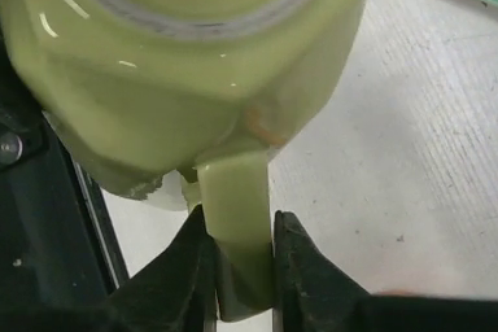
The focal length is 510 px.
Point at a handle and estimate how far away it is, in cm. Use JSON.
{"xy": [235, 178], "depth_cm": 10.2}
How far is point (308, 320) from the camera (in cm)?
6.9
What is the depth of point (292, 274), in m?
0.09
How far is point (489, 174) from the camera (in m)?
0.36
